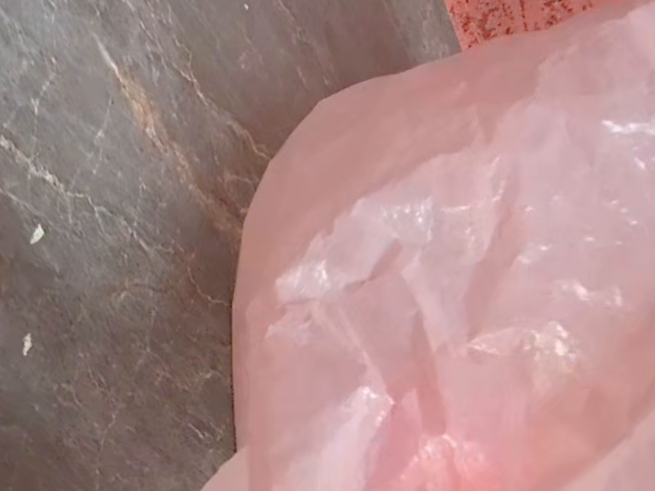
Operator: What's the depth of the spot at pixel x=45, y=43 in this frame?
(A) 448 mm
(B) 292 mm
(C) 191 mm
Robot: (C)
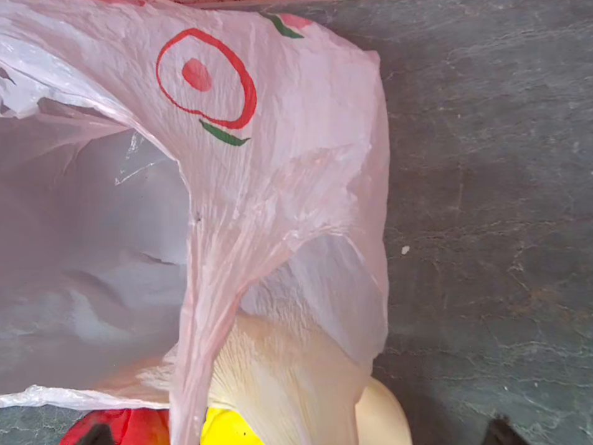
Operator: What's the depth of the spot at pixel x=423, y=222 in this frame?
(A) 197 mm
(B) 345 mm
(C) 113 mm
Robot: (B)
